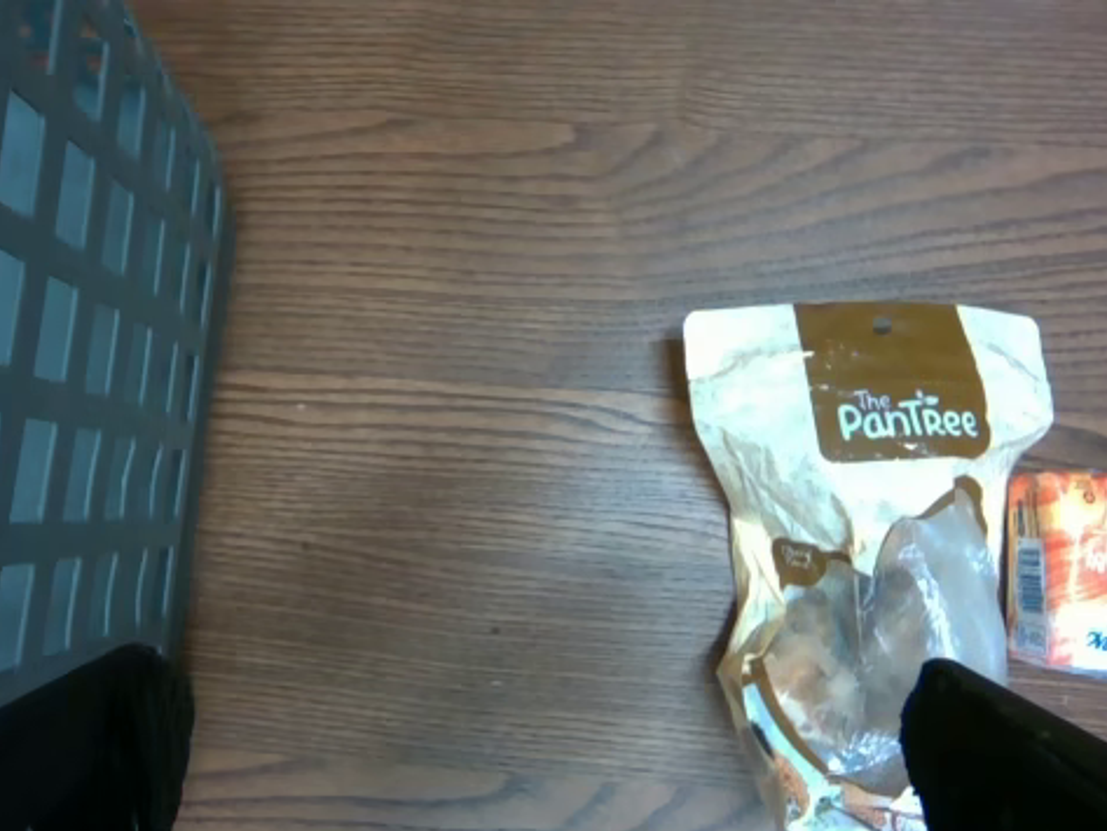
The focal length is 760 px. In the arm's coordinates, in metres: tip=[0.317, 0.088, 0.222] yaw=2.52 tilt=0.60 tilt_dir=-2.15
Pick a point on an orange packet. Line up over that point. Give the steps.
Orange packet: at (1094, 562)
Where the gripper would land: (552, 581)
Offset right in the picture ≈ 0.209 m
Offset up in the picture ≈ 0.011 m
Picture right, in the arm's axes = (cos(yaw), sin(yaw)) = (cos(2.52), sin(2.52)) = (-0.813, 0.582)
Picture up, in the arm's axes = (-sin(yaw), cos(yaw)) = (-0.582, -0.813)
Move = offset right × picture right + offset up × picture up = 0.209 × (-0.813, 0.582) + 0.011 × (-0.582, -0.813) = (-0.176, 0.113) m
Target = tip + move = (0.317, 0.088) + (-0.176, 0.113) = (0.141, 0.201) m
Distance to move = √((-0.176)² + 0.113²) = 0.209 m
Lined up before moving (within 0.02 m)? 0.209 ≥ 0.02, so no
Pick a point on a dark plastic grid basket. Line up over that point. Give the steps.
Dark plastic grid basket: at (12, 232)
Where the gripper would land: (552, 581)
Offset right in the picture ≈ -0.126 m
Offset up in the picture ≈ 0.088 m
Picture right, in the arm's axes = (cos(yaw), sin(yaw)) = (cos(2.52), sin(2.52)) = (-0.813, 0.582)
Picture up, in the arm's axes = (-sin(yaw), cos(yaw)) = (-0.582, -0.813)
Move = offset right × picture right + offset up × picture up = -0.126 × (-0.813, 0.582) + 0.088 × (-0.582, -0.813) = (0.051, -0.145) m
Target = tip + move = (0.317, 0.088) + (0.051, -0.145) = (0.368, -0.057) m
Distance to move = √(0.051² + (-0.145)²) = 0.154 m
Lined up before moving (within 0.02 m)? 0.154 ≥ 0.02, so no
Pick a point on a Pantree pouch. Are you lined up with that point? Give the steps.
Pantree pouch: at (871, 406)
Where the gripper would land: (552, 581)
Offset right in the picture ≈ 0.117 m
Offset up in the picture ≈ 0.068 m
Picture right, in the arm's axes = (cos(yaw), sin(yaw)) = (cos(2.52), sin(2.52)) = (-0.813, 0.582)
Picture up, in the arm's axes = (-sin(yaw), cos(yaw)) = (-0.582, -0.813)
Move = offset right × picture right + offset up × picture up = 0.117 × (-0.813, 0.582) + 0.068 × (-0.582, -0.813) = (-0.135, 0.013) m
Target = tip + move = (0.317, 0.088) + (-0.135, 0.013) = (0.182, 0.101) m
Distance to move = √((-0.135)² + 0.013²) = 0.136 m
Lined up (within 0.02 m)? 0.136 ≥ 0.02, so no
